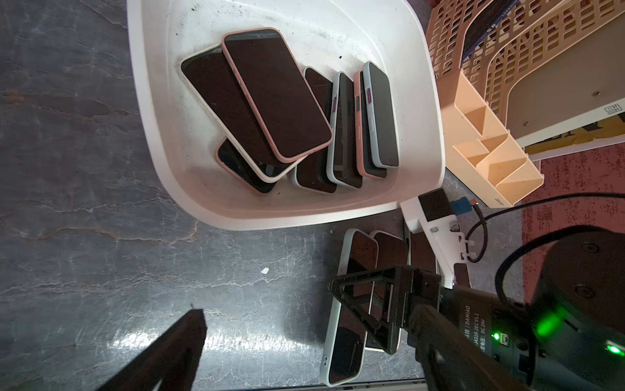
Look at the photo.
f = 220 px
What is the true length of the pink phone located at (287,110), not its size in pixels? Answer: 148 mm
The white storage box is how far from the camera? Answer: 343 mm
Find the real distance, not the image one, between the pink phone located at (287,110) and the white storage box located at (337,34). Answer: 192 mm
